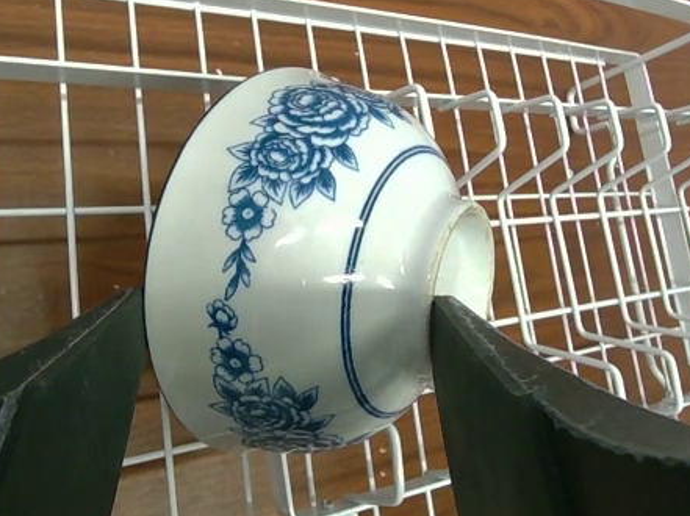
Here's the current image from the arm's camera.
<question>Set the gripper width for the bowl at <296, 238>: how wide is it?</question>
<answer>Approx. 67 mm</answer>
<question>In the real world, how long is the bowl at <296, 238>?</question>
<answer>Approx. 95 mm</answer>
<question>Can you tell how far the bowl at <296, 238> is from the camera?</question>
<answer>Approx. 135 mm</answer>
